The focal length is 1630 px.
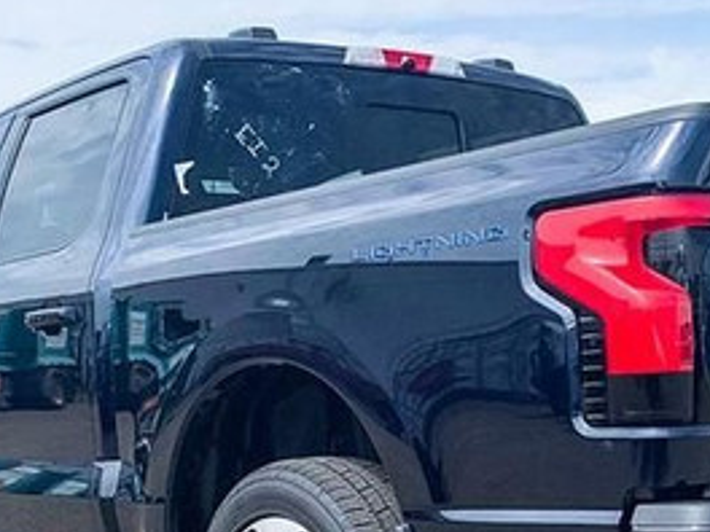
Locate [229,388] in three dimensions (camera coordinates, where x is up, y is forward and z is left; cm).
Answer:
(-31, 408, 31)

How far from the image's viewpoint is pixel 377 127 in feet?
16.8

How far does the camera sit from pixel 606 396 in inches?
117

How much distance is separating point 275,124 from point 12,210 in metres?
1.05

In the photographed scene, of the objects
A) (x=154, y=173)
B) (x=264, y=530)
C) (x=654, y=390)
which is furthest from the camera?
(x=154, y=173)

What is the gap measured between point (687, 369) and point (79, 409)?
2.17m

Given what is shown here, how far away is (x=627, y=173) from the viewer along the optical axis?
300cm

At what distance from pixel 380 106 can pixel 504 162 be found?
1.87 metres

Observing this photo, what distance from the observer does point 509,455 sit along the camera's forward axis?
3.17 meters

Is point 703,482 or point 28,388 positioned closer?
point 703,482

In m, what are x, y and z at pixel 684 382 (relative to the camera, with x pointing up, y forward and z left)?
(-0.21, 2.90, -0.60)

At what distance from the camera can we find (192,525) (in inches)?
169

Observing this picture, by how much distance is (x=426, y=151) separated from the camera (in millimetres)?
5236

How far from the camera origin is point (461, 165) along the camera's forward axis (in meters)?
3.42

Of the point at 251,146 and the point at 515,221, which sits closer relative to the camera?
the point at 515,221

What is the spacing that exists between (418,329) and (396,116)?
6.22 feet

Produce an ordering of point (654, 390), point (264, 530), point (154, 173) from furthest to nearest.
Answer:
point (154, 173) > point (264, 530) > point (654, 390)

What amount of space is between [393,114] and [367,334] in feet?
5.84

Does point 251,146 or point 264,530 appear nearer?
point 264,530

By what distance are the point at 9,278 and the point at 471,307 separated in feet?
7.32

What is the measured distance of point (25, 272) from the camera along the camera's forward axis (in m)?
4.99

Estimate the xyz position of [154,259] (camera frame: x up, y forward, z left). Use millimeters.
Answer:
(15, 4338, 523)

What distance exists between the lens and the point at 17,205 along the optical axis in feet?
17.6
